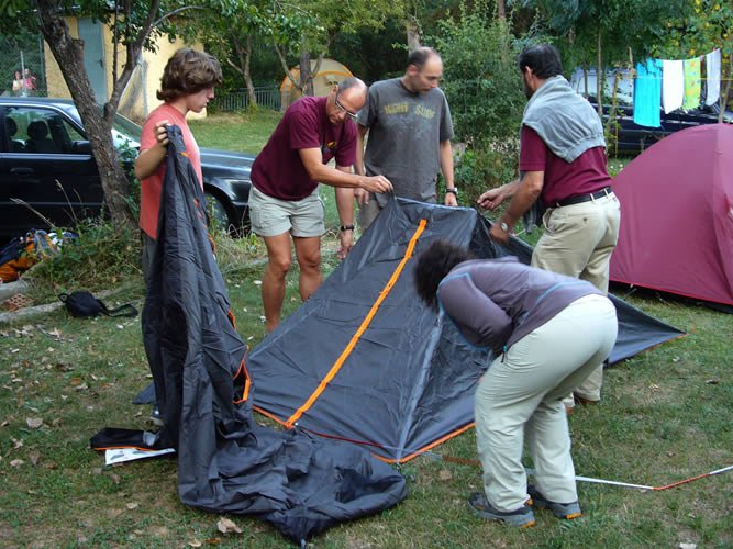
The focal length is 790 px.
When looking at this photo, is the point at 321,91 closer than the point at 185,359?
No

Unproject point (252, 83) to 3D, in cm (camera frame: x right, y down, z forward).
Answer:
(-403, -673, 2789)

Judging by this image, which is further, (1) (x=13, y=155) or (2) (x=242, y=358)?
(1) (x=13, y=155)

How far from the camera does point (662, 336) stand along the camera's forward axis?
5.29 m

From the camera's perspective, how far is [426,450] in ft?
12.6

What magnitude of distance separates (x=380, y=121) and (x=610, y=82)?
10.8 meters

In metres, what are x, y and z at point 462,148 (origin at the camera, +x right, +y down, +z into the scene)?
(1.13, -1.48, 9.33)

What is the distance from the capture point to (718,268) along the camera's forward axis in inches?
237

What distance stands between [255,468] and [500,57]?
6.72 metres

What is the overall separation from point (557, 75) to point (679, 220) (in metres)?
2.67

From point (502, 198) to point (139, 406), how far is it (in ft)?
7.59

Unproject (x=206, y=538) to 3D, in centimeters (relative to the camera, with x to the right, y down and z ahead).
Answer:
(-64, 105, 315)

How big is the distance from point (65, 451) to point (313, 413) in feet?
4.01

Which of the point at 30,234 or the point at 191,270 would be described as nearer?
the point at 191,270

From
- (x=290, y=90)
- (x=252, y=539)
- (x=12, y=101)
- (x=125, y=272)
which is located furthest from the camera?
(x=290, y=90)

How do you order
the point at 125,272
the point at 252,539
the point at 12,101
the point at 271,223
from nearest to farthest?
the point at 252,539 → the point at 271,223 → the point at 125,272 → the point at 12,101

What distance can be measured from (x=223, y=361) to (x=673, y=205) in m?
4.22

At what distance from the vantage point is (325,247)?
7929 millimetres

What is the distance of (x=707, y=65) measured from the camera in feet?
36.0

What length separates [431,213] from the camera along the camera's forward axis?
14.7ft

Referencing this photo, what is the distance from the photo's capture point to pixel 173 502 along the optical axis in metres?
3.40

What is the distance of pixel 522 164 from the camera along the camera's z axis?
155 inches

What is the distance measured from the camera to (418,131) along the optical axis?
5.18 meters
